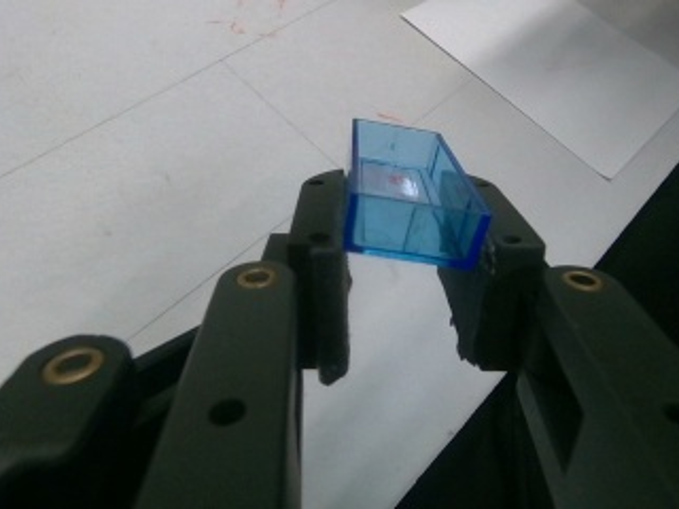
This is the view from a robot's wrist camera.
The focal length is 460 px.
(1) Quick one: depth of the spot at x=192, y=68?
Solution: Somewhere near 23.1 centimetres.
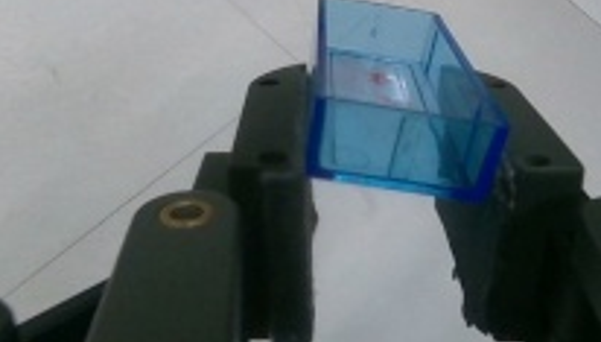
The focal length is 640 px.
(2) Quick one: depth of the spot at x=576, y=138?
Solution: Somewhere near 20.9 centimetres.
